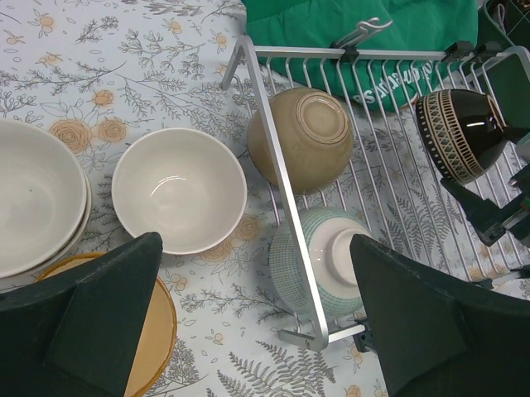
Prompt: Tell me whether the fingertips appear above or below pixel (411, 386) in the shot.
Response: Above

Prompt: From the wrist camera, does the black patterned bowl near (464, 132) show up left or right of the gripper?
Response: Right

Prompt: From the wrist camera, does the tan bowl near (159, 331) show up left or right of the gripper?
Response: Left

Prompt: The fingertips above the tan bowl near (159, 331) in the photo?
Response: Yes

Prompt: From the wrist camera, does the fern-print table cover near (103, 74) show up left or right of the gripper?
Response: Left

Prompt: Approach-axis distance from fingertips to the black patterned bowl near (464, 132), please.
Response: 17.2 cm

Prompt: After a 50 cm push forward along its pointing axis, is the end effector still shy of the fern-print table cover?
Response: No

